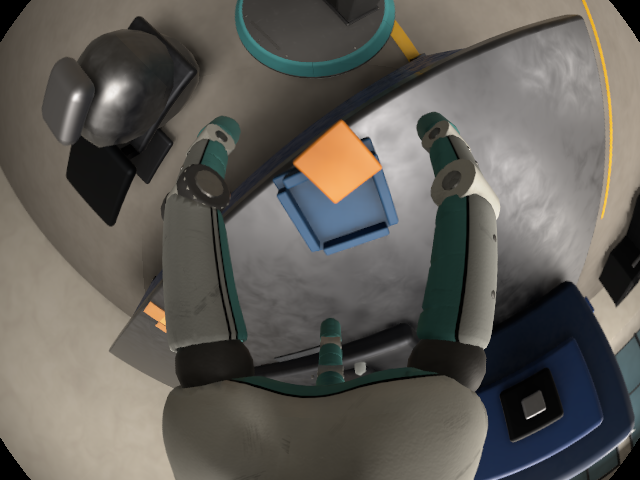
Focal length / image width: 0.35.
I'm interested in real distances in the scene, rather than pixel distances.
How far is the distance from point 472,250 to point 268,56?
2.908 feet

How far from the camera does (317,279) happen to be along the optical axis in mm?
397

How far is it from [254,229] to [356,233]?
0.15 m

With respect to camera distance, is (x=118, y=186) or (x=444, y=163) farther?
(x=118, y=186)

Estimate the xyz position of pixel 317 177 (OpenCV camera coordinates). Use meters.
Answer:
(-0.003, -0.068, 0.239)

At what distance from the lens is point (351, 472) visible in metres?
0.02

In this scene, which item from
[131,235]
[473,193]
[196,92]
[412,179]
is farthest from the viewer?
[131,235]

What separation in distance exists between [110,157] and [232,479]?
3.439 ft

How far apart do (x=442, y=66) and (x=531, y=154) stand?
0.682 ft

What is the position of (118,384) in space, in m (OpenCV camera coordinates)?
(-2.659, 1.907, 1.689)

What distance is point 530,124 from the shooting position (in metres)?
0.20

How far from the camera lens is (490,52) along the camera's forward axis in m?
0.15

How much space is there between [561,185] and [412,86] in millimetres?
372

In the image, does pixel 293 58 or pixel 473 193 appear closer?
pixel 473 193

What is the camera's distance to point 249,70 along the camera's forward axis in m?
0.81

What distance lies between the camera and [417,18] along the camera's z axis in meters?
0.61

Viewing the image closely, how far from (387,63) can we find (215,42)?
81.8cm

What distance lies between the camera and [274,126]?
994 mm

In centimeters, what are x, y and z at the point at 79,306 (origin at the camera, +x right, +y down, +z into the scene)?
(-325.1, 89.9, 171.1)

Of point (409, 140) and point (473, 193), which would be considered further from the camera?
point (409, 140)

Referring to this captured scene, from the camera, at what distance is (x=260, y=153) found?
1.08 metres

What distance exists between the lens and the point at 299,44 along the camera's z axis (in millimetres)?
571

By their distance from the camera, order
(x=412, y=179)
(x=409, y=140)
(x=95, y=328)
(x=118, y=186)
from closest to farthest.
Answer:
(x=409, y=140) → (x=412, y=179) → (x=118, y=186) → (x=95, y=328)
